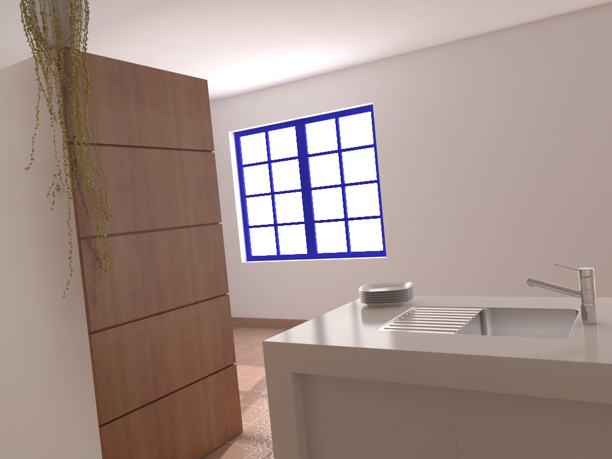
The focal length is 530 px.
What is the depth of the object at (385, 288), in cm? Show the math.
Opposite edges: (359, 289), (412, 286)
True span ≈ 23.0 cm
Span in pixels = √((412 − 359)² + (289 − 286)²) = 53 px
Distance = focal length × true span / span in pixels = 530 × 23.0 / 53 = 230.0 cm
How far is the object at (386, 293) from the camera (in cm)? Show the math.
Opposite edges: (359, 297), (413, 292)
True span ≈ 23.0 cm
Span in pixels = √((413 − 359)² + (297 − 292)²) = 54 px
Distance = focal length × true span / span in pixels = 530 × 23.0 / 54 = 225.7 cm
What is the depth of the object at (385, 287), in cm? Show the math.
Opposite edges: (359, 289), (412, 285)
True span ≈ 23.0 cm
Span in pixels = √((412 − 359)² + (289 − 285)²) = 53 px
Distance = focal length × true span / span in pixels = 530 × 23.0 / 53 = 230.0 cm
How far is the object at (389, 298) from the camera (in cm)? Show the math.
Opposite edges: (360, 299), (413, 296)
True span ≈ 23.0 cm
Span in pixels = √((413 − 360)² + (299 − 296)²) = 53 px
Distance = focal length × true span / span in pixels = 530 × 23.0 / 53 = 230.0 cm
